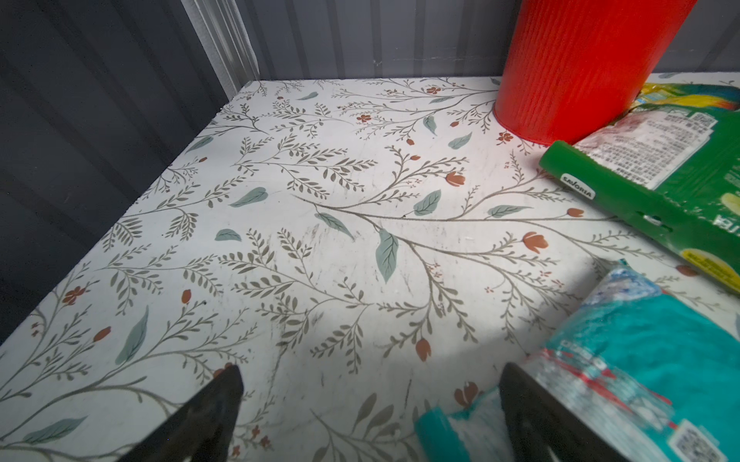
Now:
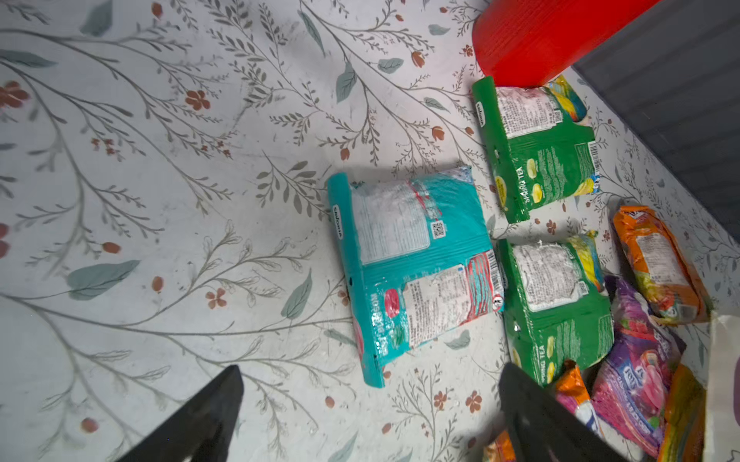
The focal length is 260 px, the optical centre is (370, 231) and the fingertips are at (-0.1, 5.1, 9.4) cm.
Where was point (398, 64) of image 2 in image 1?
[436, 197]
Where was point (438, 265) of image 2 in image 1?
out of view
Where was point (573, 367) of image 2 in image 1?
out of view
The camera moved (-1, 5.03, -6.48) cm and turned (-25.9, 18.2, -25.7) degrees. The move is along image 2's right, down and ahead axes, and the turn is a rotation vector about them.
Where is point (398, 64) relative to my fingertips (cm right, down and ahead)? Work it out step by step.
Same point in image 1: (436, 197)
Lens distortion: small, but non-square pixels can throw off triangulation
Depth ≈ 25.2 cm
Right of the camera ≈ 2.7 cm
Down from the camera ≈ -15.1 cm
From the fingertips = (right, down, depth) - fingertips = (2.7, -15.1, 25.2) - (-0.1, 5.1, 9.4) = (2.8, -20.2, 15.8) cm
Between the fingers? no
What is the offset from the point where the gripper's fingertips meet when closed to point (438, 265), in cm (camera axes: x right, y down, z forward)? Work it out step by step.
Same point in image 1: out of view, so can't triangulate
Depth ≈ 20.3 cm
Right of the camera ≈ 5.3 cm
Down from the camera ≈ 2.5 cm
From the fingertips = (right, down, depth) - fingertips = (5.3, 2.5, 20.3) - (-0.1, 5.1, 9.4) = (5.4, -2.6, 10.9) cm
Between the fingers? no
